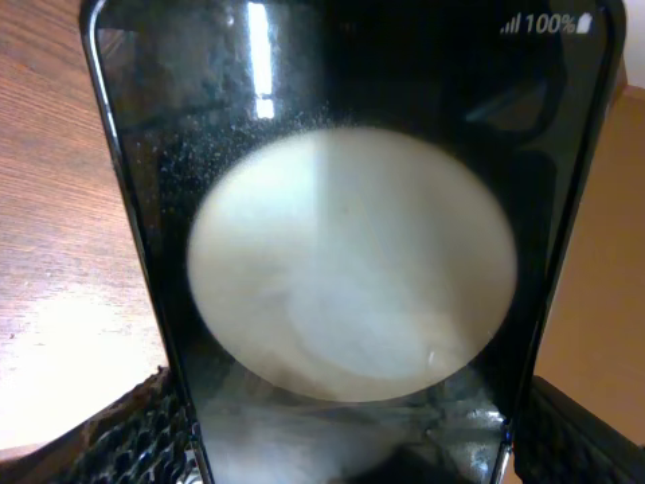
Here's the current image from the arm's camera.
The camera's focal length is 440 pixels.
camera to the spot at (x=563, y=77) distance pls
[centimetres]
5.8 centimetres
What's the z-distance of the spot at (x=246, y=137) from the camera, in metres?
0.070 metres
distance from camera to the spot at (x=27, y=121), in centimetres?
26.4 centimetres
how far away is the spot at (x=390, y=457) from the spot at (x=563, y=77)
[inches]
3.3 inches
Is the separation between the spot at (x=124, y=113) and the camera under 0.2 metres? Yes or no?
yes
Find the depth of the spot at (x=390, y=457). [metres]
0.097 metres
